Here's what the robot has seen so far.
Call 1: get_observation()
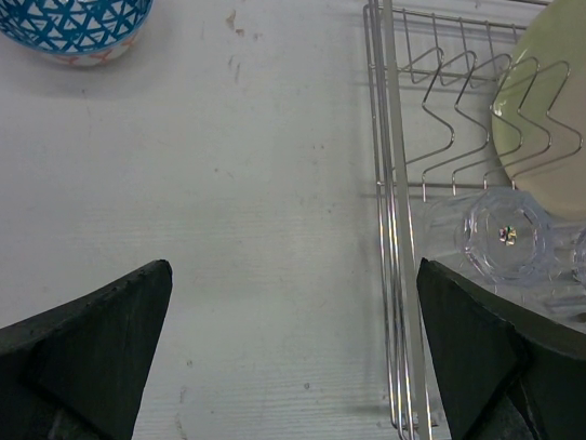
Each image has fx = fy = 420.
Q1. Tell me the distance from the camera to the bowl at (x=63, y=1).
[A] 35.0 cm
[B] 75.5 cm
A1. A

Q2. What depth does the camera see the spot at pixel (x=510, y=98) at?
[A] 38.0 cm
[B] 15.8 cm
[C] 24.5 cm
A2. A

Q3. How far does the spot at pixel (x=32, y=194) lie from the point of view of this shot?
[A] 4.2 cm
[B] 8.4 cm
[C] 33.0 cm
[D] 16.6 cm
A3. C

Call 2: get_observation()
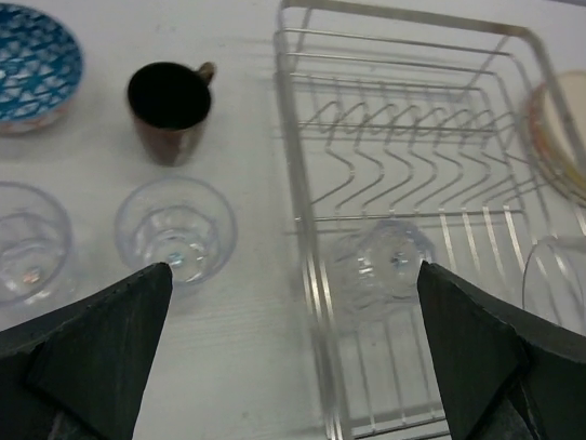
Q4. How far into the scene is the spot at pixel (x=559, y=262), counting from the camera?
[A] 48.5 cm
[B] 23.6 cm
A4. A

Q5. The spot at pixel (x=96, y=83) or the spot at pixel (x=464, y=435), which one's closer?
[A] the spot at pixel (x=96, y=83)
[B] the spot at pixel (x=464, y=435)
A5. B

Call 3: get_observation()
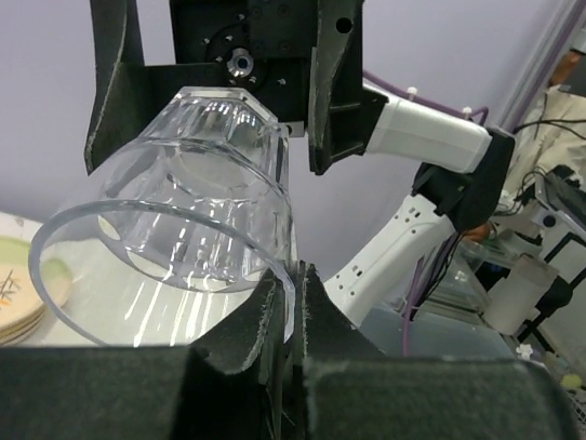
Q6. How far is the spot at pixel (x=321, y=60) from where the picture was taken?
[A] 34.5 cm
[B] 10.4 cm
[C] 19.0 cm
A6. C

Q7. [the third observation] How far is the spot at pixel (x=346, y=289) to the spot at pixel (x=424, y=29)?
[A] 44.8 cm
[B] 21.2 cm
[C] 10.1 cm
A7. A

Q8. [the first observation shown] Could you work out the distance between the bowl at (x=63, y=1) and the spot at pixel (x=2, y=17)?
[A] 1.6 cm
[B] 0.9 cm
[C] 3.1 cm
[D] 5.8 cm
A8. D

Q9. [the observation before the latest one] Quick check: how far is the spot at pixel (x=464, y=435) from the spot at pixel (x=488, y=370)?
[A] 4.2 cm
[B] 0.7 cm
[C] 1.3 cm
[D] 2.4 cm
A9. D

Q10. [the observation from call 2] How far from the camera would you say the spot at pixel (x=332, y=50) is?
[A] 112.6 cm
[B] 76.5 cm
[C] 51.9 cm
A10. C

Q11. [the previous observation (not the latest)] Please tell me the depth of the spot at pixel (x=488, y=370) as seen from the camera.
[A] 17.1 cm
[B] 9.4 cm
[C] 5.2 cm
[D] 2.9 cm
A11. B

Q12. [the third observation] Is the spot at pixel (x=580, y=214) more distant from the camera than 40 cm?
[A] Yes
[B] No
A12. A

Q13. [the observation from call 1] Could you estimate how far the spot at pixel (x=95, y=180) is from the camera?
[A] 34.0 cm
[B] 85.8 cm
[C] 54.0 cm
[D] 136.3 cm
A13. A

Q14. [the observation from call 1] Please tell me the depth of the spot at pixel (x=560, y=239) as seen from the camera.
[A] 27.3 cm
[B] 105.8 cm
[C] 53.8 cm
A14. A

